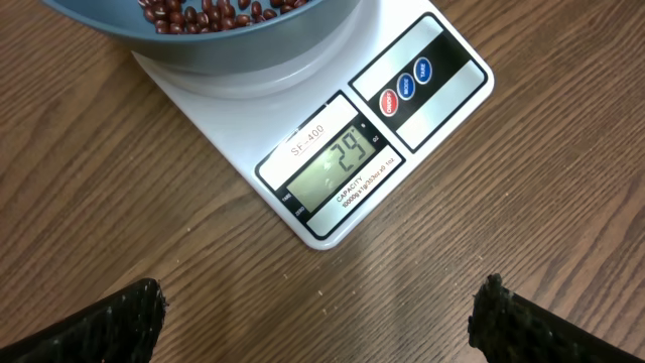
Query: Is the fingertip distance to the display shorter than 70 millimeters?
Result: no
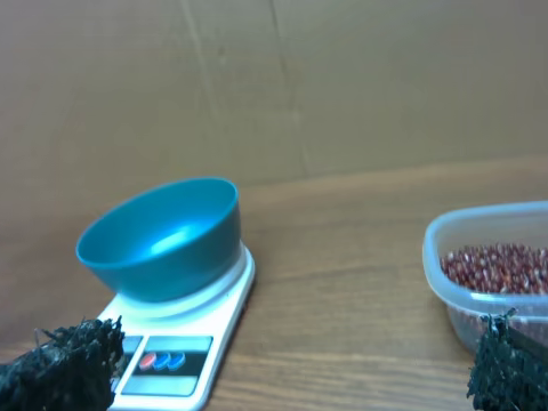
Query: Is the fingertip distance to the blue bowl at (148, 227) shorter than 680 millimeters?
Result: yes
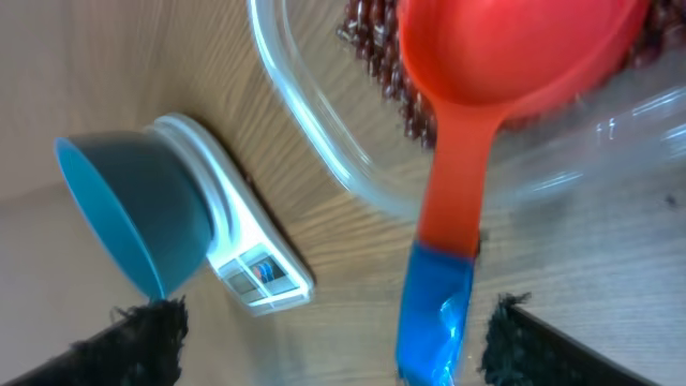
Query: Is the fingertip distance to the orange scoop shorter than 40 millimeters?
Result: no
